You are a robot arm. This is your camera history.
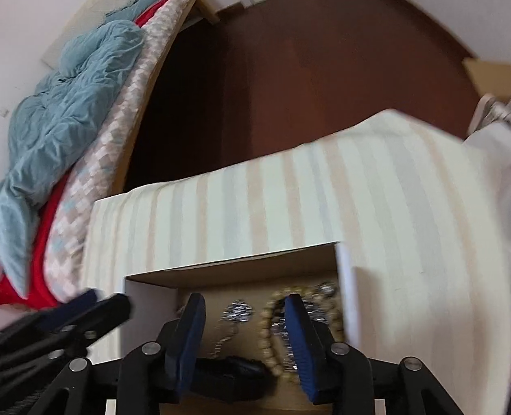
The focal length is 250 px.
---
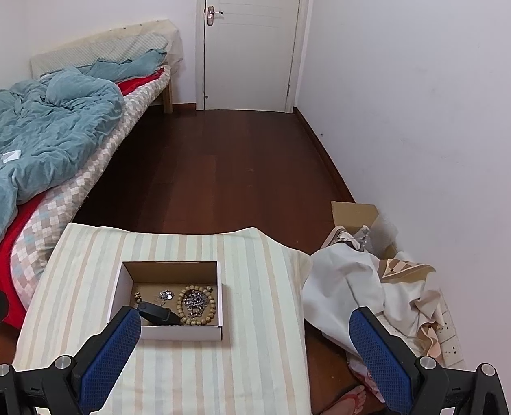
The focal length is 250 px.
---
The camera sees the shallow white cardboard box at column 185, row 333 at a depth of 33.9 cm.
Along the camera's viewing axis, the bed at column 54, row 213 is 54.5 cm out.
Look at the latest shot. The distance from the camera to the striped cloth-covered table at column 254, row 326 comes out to 40.1 cm.
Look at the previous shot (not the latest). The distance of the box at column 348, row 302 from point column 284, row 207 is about 12.9 cm.
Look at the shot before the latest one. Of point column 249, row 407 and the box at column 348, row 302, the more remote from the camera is point column 249, row 407.
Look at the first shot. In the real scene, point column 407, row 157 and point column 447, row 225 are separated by 7.1 cm, point to point.
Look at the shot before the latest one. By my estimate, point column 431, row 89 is 67.5 cm from the camera.
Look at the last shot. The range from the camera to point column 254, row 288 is 45.8 cm.
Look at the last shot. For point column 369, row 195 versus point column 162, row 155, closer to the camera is point column 369, row 195.
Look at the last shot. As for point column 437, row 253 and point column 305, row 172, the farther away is point column 305, row 172.
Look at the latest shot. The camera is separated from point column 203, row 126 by 200.9 cm.
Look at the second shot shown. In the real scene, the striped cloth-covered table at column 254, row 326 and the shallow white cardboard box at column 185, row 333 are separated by 12.4 cm, point to point.
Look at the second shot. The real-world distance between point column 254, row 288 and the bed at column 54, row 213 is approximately 59.4 cm.
